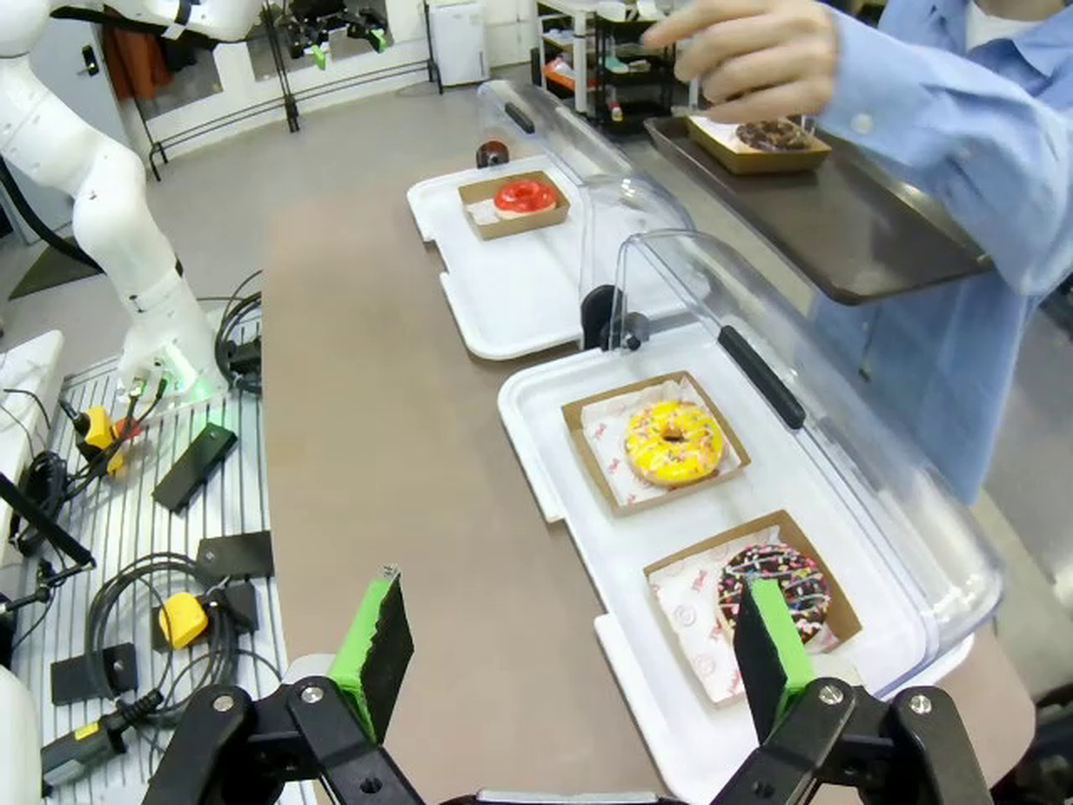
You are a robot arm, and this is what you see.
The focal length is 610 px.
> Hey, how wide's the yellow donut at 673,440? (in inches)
3.5in.
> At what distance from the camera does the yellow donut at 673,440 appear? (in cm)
58.5cm.
